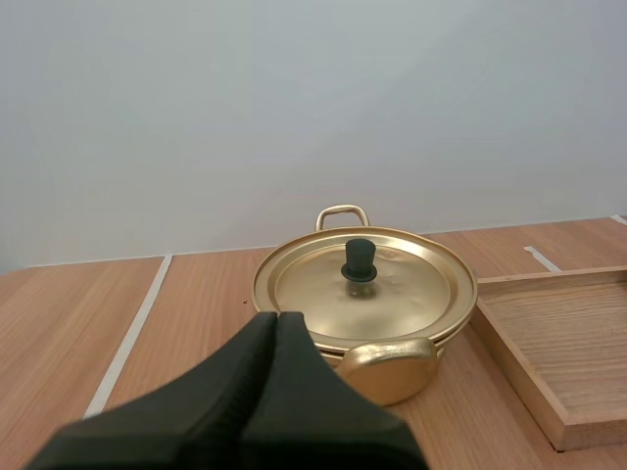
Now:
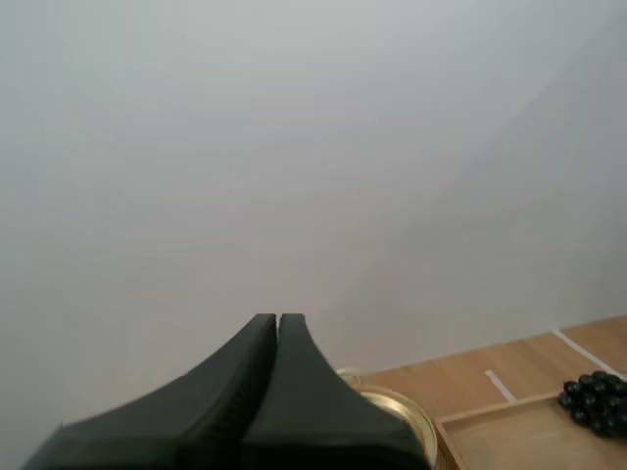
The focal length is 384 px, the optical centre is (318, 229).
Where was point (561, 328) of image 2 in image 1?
[621, 215]
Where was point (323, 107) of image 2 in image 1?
out of view
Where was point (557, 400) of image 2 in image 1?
[625, 276]
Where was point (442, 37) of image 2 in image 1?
out of view
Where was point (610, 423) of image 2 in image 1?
out of view
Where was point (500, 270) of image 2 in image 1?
[555, 134]
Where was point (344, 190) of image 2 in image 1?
out of view
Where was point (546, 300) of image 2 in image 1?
[602, 185]
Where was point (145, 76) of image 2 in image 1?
out of view
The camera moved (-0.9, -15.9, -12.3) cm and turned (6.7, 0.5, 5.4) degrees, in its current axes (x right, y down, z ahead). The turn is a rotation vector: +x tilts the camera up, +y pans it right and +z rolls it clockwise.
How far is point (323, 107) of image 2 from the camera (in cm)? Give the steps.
Same point in image 1: out of view, so can't triangulate
Depth by eye ≈ 47.5 cm
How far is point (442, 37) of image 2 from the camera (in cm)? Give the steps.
Same point in image 1: out of view, so can't triangulate
Depth by eye ≈ 48.2 cm
